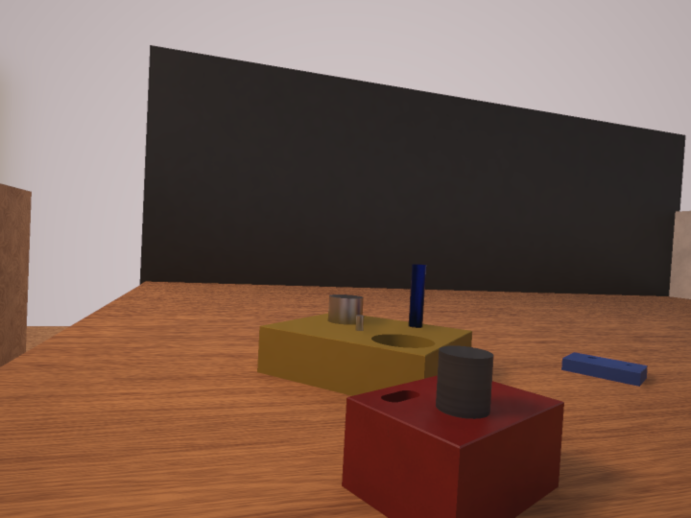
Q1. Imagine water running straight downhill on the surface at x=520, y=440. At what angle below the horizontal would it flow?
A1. 90 deg

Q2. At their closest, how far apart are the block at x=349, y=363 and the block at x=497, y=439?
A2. 0.039 m

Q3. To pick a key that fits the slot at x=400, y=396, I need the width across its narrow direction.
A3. 0.010 m

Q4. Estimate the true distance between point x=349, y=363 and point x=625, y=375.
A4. 0.247 m

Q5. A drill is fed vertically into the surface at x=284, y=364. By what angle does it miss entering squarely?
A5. 90 deg

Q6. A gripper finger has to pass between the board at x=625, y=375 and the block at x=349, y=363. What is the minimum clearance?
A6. 0.098 m

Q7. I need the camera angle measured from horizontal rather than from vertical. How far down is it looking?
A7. 2 deg

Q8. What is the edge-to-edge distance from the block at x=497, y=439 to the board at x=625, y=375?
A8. 0.219 m

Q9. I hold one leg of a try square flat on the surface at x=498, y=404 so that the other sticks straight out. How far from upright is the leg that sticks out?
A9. 0 deg

